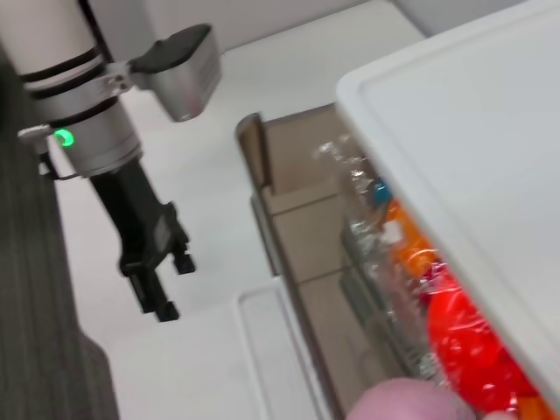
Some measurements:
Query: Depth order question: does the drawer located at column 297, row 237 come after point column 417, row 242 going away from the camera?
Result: Yep.
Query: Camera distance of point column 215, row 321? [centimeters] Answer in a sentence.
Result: Relative to the camera, point column 215, row 321 sits at a depth of 56.8 cm.
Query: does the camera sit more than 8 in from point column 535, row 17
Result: Yep.
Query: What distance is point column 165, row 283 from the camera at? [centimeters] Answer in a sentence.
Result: Seen from the camera, point column 165, row 283 lies at a depth of 60.4 cm.
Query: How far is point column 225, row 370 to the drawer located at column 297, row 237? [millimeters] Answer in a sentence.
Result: The actual distance between point column 225, row 370 and the drawer located at column 297, row 237 is close to 194 mm.
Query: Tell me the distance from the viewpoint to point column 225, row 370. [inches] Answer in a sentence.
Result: The z-distance from the camera to point column 225, row 370 is 21.1 in.
